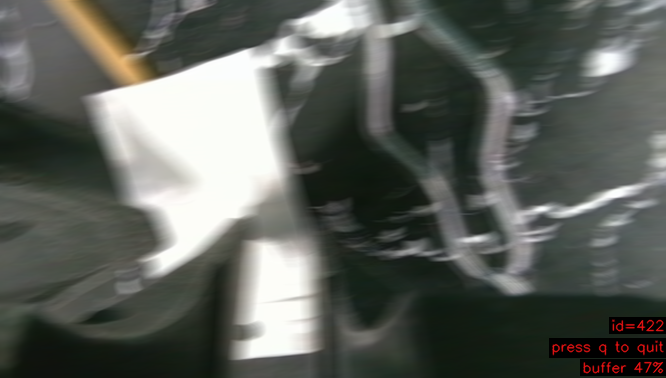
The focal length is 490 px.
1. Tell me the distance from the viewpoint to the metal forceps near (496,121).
Its depth is about 11.5 centimetres.
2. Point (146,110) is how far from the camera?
I'd say 16.3 centimetres.
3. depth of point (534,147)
Roughly 11.5 centimetres.
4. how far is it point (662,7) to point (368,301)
Straight line: 8.0 centimetres.
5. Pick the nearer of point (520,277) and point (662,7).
Point (662,7) is the nearer one.
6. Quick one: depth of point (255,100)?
It's 14.5 centimetres away.
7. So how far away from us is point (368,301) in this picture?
8.1 centimetres from the camera.
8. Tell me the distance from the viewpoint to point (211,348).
About 9.2 centimetres from the camera.
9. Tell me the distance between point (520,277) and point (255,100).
approx 8.9 centimetres
